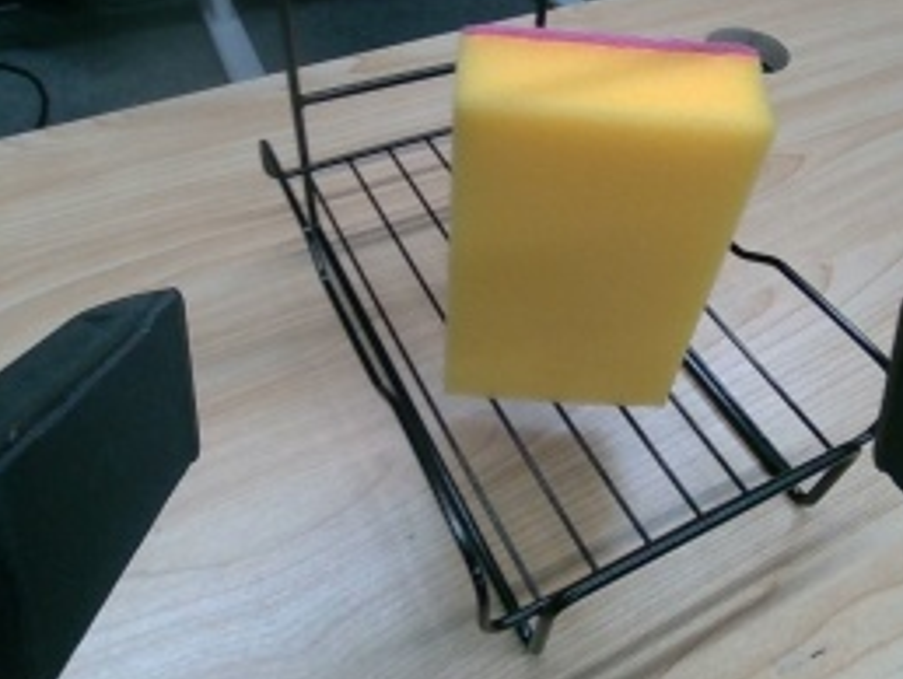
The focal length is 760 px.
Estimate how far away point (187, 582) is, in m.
0.231
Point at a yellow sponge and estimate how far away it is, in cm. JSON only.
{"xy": [610, 127], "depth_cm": 16.0}
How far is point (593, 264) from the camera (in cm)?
18.9
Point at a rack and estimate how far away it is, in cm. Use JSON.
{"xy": [579, 488], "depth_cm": 25.8}
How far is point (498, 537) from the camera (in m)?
0.244
